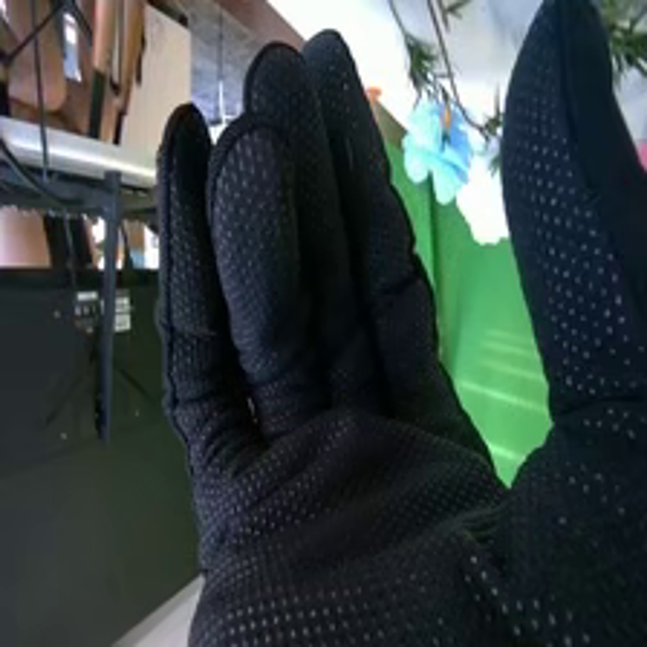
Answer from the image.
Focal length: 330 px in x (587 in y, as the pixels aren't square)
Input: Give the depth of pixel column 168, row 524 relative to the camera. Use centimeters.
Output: 63.3 cm
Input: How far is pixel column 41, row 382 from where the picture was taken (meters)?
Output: 0.482 m
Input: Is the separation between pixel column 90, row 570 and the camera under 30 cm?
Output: nope
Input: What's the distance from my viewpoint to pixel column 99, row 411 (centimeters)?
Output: 52.8 cm
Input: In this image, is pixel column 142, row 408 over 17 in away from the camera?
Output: yep
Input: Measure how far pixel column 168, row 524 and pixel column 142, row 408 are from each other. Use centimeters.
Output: 14.4 cm
